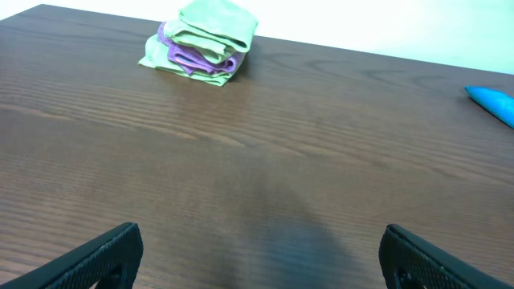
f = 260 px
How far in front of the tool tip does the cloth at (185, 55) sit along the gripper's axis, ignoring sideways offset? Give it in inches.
roughly 13.0 in
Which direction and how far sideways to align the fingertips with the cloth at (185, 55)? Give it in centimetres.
10.9 cm to the left
